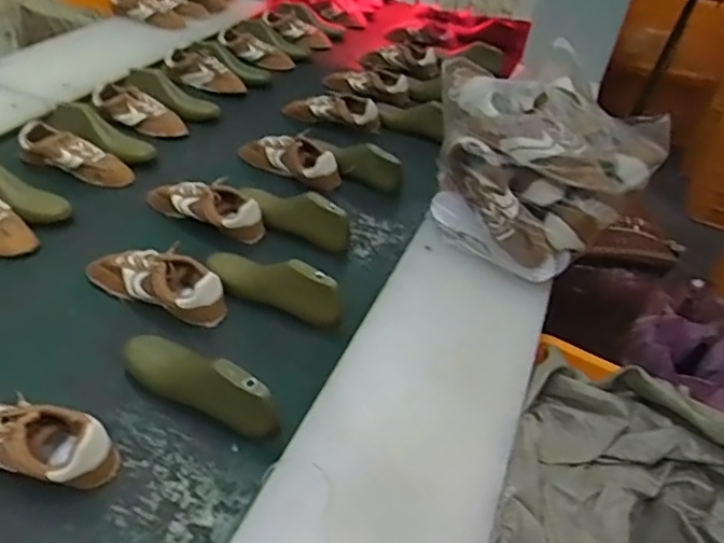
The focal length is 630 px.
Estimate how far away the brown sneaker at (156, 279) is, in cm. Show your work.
Opposite edges: (89, 263), (227, 314)
Real size across the view ≈ 22.0 cm
Size in the image = √((227 − 89)² + (314 − 263)²) = 147 px
Distance = focal length × real size ÷ size in the image = 630 × 22.0 ÷ 147 = 94.3 cm
